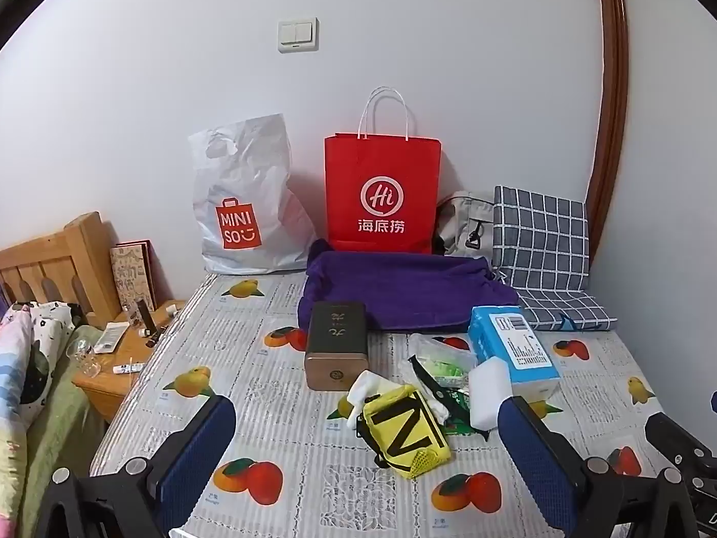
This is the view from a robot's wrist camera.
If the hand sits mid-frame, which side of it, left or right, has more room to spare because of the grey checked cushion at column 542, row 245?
left
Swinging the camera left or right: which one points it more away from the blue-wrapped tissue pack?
left
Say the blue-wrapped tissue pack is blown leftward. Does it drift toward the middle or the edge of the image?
the middle
